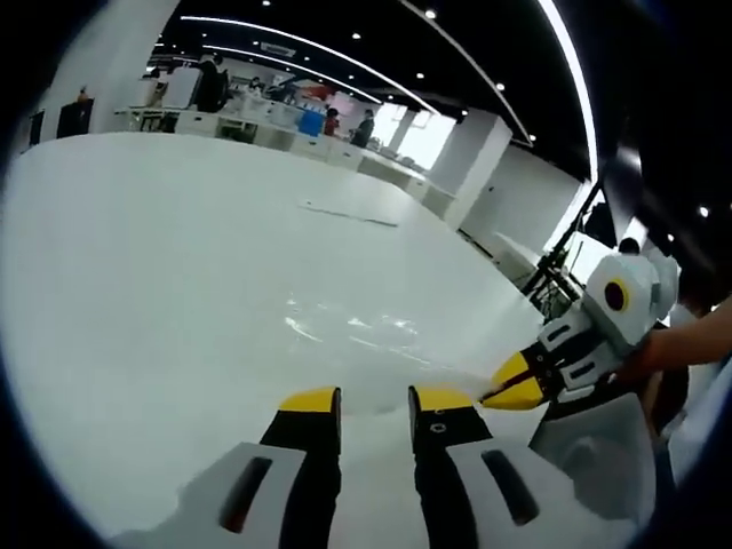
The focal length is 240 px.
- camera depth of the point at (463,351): 34 centimeters
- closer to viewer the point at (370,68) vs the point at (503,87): the point at (503,87)
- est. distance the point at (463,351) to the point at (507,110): 473 centimeters
